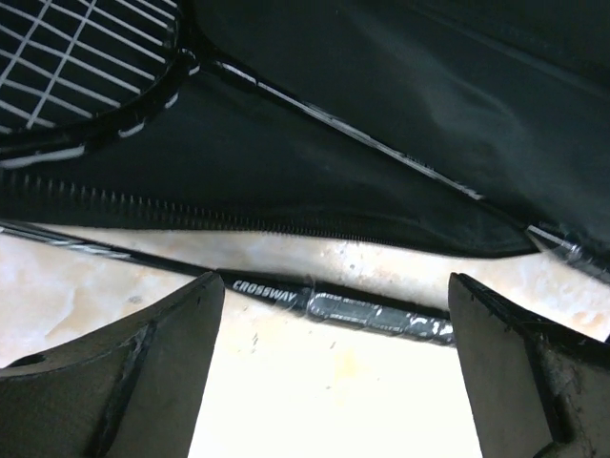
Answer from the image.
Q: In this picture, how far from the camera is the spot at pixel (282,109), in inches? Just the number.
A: 9.2
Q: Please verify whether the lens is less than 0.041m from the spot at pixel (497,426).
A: no
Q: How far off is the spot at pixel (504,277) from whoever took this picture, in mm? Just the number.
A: 305
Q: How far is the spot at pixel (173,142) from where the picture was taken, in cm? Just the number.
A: 21.5
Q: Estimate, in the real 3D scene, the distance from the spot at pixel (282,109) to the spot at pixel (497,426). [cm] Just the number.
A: 18.8
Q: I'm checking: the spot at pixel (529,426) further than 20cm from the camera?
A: no
